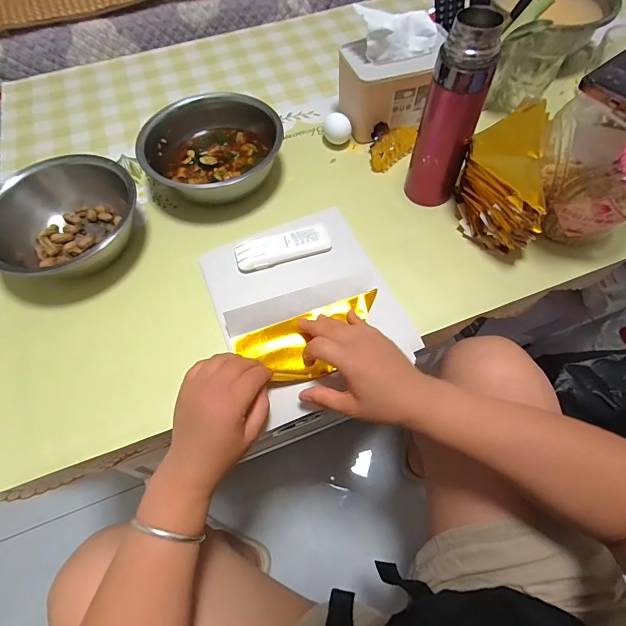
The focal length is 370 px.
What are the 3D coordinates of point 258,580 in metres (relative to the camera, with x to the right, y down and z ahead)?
(-0.061, 0.300, 0.415)

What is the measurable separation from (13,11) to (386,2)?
103.8cm

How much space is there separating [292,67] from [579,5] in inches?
19.34

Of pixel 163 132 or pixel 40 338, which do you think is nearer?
pixel 40 338

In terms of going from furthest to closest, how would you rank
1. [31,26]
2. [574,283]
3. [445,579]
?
[31,26], [574,283], [445,579]

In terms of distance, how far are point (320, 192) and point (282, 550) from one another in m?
0.742

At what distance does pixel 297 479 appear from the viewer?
0.976 meters

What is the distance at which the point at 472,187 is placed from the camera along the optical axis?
0.475 metres

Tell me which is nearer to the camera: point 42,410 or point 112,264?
point 42,410

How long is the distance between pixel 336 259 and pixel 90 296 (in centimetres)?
32.9

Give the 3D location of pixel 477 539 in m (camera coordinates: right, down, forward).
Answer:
(0.177, 0.243, 0.397)

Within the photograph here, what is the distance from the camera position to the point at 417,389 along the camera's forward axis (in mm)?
339

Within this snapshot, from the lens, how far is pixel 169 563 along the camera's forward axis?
304mm

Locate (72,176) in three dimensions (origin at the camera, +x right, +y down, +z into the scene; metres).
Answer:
(-0.312, -0.177, 0.480)

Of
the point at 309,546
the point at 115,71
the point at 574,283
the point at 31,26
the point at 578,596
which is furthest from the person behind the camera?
the point at 31,26

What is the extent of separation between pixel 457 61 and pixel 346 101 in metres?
0.239

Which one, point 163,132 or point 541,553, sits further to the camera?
point 163,132

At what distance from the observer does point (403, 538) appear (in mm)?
746

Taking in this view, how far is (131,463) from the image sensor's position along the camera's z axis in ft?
1.858

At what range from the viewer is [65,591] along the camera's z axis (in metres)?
0.339

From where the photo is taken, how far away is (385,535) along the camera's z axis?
2.470 feet

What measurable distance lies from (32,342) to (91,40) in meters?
1.019

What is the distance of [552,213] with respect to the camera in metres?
0.453
